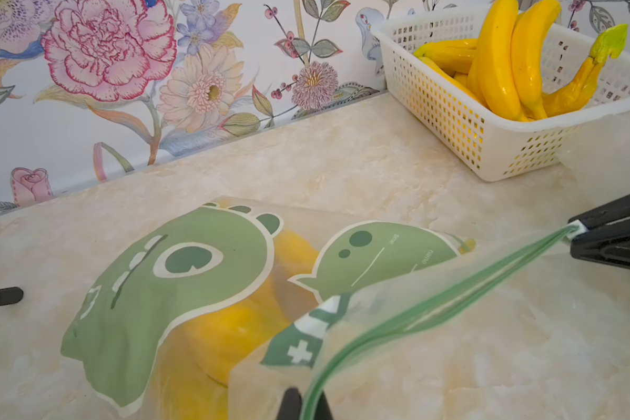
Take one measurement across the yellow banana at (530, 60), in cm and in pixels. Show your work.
Physical size ≈ 13.9 cm
Edge pixels: (525, 107), (538, 2)
Apparent size = √((538 − 525)² + (107 − 2)²) = 106 px
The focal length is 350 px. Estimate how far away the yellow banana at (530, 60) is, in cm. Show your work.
Distance = focal length × physical size ÷ apparent size = 350 × 13.9 ÷ 106 = 45.9 cm
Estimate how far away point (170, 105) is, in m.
0.518
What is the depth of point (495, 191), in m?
0.448
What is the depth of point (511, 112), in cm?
42.7
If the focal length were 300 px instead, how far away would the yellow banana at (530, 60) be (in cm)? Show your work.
Distance = focal length × physical size ÷ apparent size = 300 × 13.9 ÷ 106 = 39.3 cm
